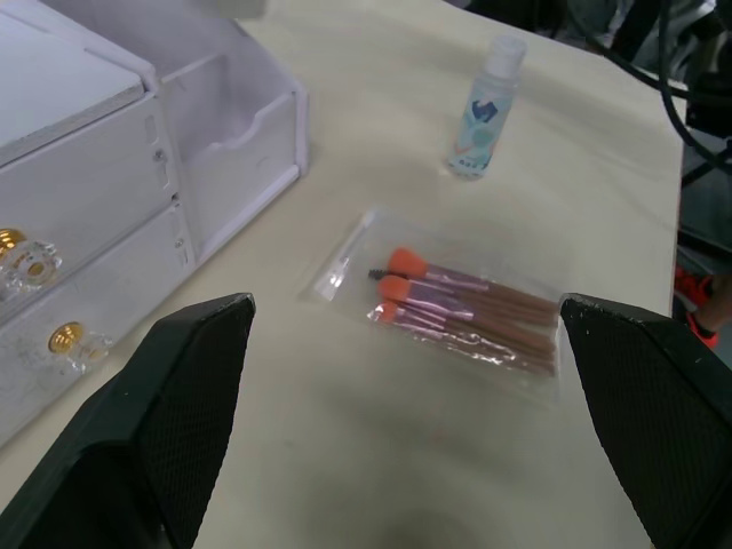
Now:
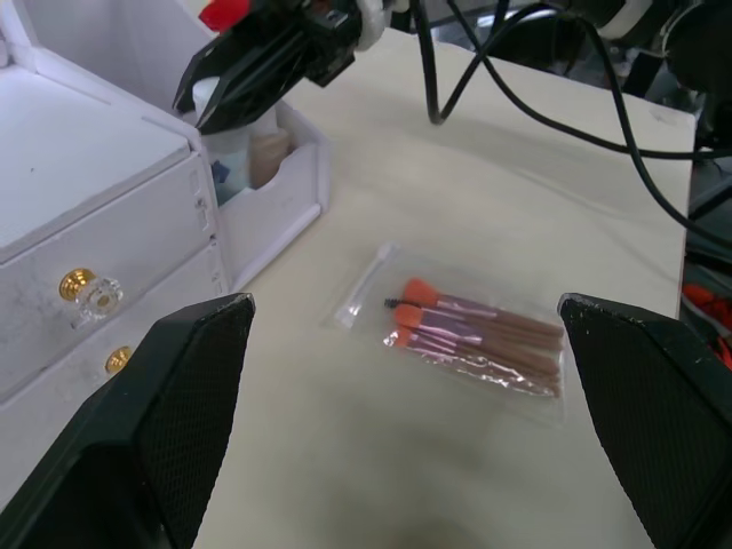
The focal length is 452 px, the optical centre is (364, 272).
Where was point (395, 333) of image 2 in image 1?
[380, 307]
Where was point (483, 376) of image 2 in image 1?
[475, 355]
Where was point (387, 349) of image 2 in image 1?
[371, 324]
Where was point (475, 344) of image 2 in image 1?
[466, 320]
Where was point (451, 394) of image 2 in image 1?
[440, 373]
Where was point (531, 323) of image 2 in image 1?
[525, 297]
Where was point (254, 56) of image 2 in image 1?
out of view
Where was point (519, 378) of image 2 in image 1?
[513, 356]
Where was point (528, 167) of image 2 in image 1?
[521, 132]
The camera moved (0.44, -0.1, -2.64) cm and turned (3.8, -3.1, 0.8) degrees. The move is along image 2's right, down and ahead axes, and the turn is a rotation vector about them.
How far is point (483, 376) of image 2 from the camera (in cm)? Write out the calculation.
Match in image 1: (475, 355)
Lens distortion: small
With the camera's turn undone = (475, 355) rotated by (-3.8, 3.1, -0.8) degrees = (505, 386)
Parallax in x = 505 - 483 = 22 px
Pixels from centre = 505 - 364 = 141 px
Depth = (focal length * move right - pixels from centre * move ahead) / parallax = (452 * 0.44 - 141 * (-2.64)) / 22 = (198.88 - (-372.24)) / 22 = 571.12 / 22 = 26.0 cm
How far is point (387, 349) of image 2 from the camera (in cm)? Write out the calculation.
Match in image 1: (371, 324)
Lens distortion: small
With the camera's turn undone = (371, 324) rotated by (-3.8, 3.1, -0.8) degrees = (397, 355)
Parallax in x = 397 - 387 = 10 px
Pixels from centre = 397 - 364 = 33 px
Depth = (focal length * move right - pixels from centre * move ahead) / parallax = (452 * 0.44 - 33 * (-2.64)) / 10 = (198.88 - (-87.12)) / 10 = 286 / 10 = 28.6 cm
